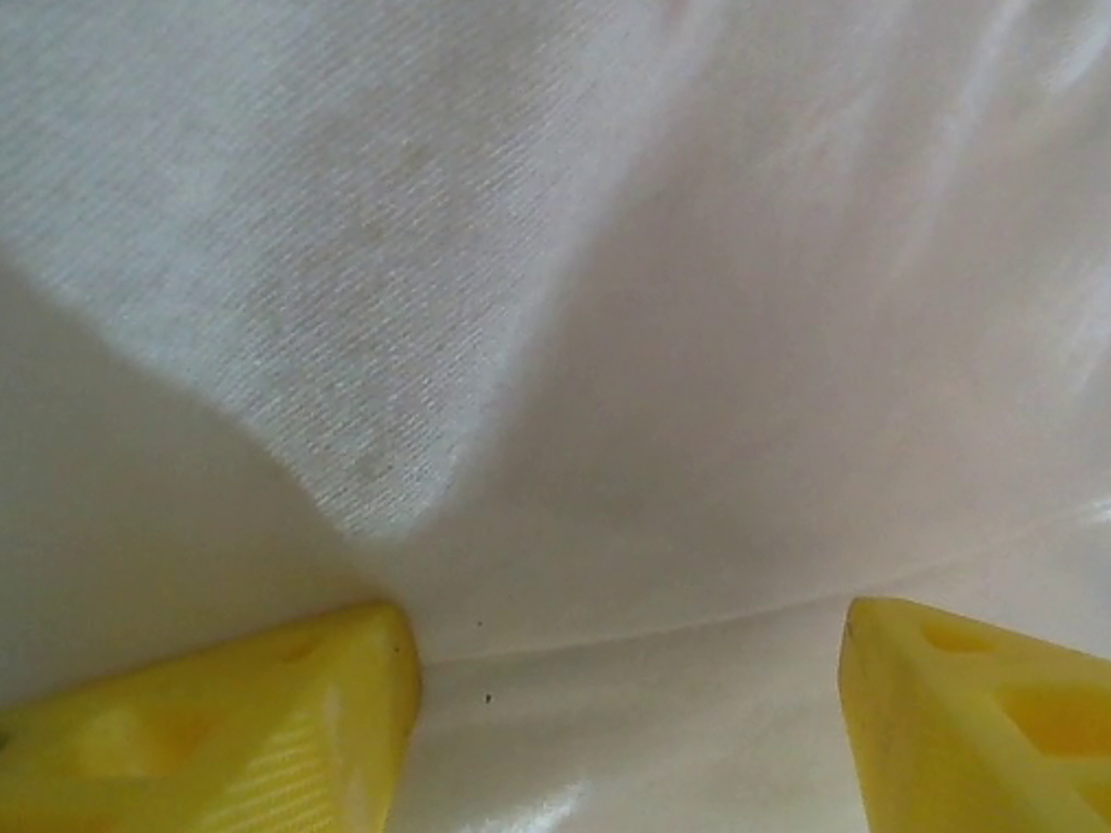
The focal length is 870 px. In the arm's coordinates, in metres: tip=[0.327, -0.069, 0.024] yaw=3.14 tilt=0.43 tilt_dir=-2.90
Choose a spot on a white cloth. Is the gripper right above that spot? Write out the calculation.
White cloth: at (632, 231)
Going straight down, the gripper lands at: (592, 614)
Error right in the picture ≈ 0.005 m
Error up in the picture ≈ 0.044 m
Picture right, in the arm's axes = (cos(yaw), sin(yaw)) = (cos(3.14), sin(3.14)) = (-1.000, 0.002)
Picture up, in the arm's axes = (-sin(yaw), cos(yaw)) = (-0.002, -1.000)
Move = error right × picture right + error up × picture up = 0.005 × (-1.000, 0.002) + 0.044 × (-0.002, -1.000) = (-0.005, -0.044) m
New position = tip + move = (0.327, -0.069) + (-0.005, -0.044) = (0.322, -0.113) m
Length of the move = √((-0.005)² + (-0.044)²) = 0.044 m
Lined up (within 0.02 m)? 0.044 ≥ 0.02, so no
